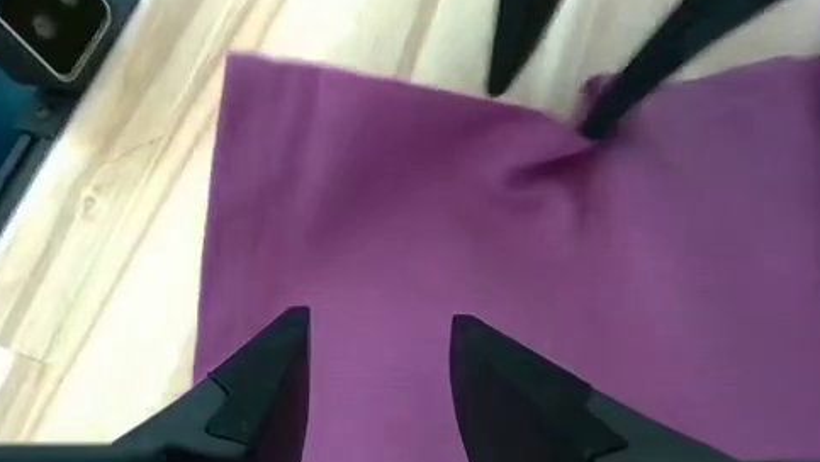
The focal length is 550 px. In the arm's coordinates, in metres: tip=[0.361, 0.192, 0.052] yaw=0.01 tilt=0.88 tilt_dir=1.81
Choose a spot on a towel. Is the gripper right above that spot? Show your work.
Towel: pixel (379, 354)
Where the gripper would land: (417, 389)
Gap right in the image: about -0.010 m
Gap up in the image: about 0.010 m
Image right, in the arm's axes = (cos(yaw), sin(yaw)) = (cos(0.01), sin(0.01)) = (1.000, 0.010)
Image up, in the arm's axes = (-sin(yaw), cos(yaw)) = (-0.010, 1.000)
Move = gap right * image right + gap up * image up = -0.010 * (1.000, 0.010) + 0.010 * (-0.010, 1.000) = (-0.010, 0.010) m
Target = tip + move = (0.361, 0.192) + (-0.010, 0.010) = (0.351, 0.202) m
Length of the move = sqrt((-0.010)^2 + 0.010^2) = 0.014 m
Lined up (within 0.02 m)? 0.014 < 0.02, so yes
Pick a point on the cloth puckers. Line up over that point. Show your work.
Cloth puckers: pixel (564, 174)
Where the gripper would land: (417, 389)
Gap right in the image: about 0.050 m
Gap up in the image: about 0.061 m
Image right, in the arm's axes = (cos(yaw), sin(yaw)) = (cos(0.01), sin(0.01)) = (1.000, 0.010)
Image up, in the arm's axes = (-sin(yaw), cos(yaw)) = (-0.010, 1.000)
Move = gap right * image right + gap up * image up = 0.050 * (1.000, 0.010) + 0.061 * (-0.010, 1.000) = (0.049, 0.061) m
Target = tip + move = (0.361, 0.192) + (0.049, 0.061) = (0.410, 0.253) m
Length of the move = sqrt(0.049^2 + 0.061^2) = 0.078 m
Lined up before moving (within 0.02 m)? 0.078 >= 0.02, so no
